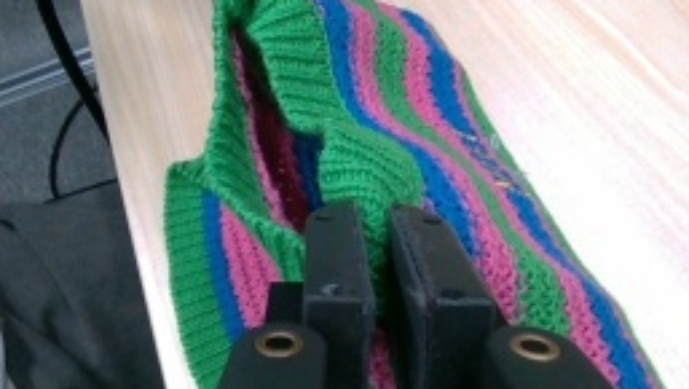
How much further away from here is the spot at (634, 205) than the spot at (408, 189) (centimeters)?
10.3
What's the camera depth reading for the spot at (331, 148) (centimeters)?
11.8
Using depth, how far is the spot at (634, 205) from the spot at (186, 368) (centimeters)?
17.2
Compare the depth of the spot at (186, 368) and the spot at (392, 323). Which is farther?
spot at (186, 368)
